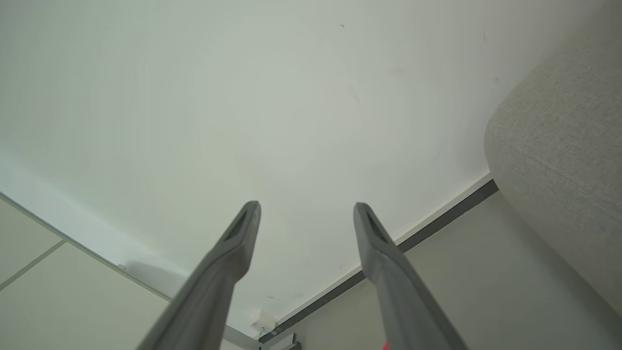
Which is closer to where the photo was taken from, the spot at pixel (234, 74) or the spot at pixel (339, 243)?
The spot at pixel (234, 74).
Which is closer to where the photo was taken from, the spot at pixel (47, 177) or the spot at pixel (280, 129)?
The spot at pixel (280, 129).
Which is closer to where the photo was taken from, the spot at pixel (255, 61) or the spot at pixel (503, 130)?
The spot at pixel (503, 130).
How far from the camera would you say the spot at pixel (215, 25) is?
53.1 centimeters.
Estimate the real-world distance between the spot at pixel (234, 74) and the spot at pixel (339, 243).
59.5 centimeters.
